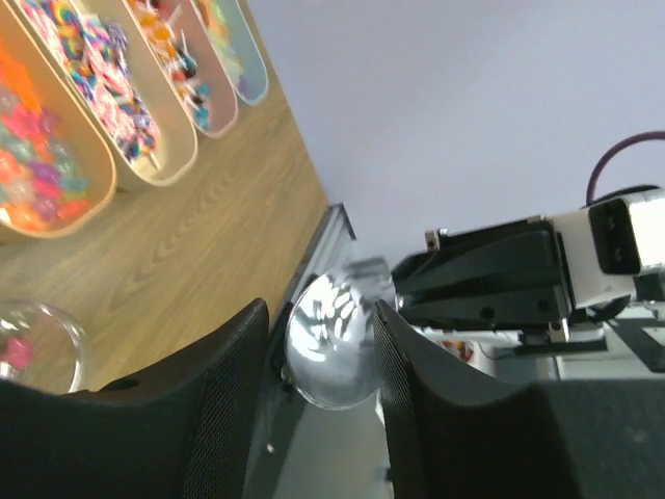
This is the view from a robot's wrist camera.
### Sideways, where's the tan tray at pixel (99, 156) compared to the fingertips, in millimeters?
Left by 177mm.

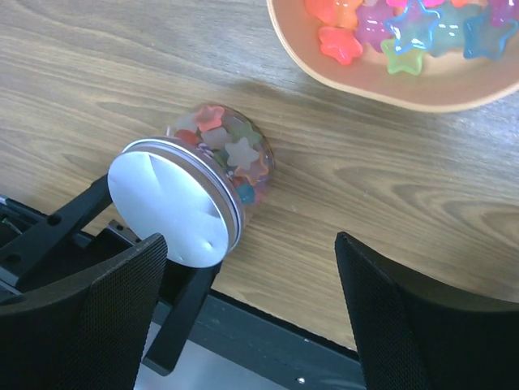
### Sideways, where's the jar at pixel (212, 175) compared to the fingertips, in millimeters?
Left by 19mm.

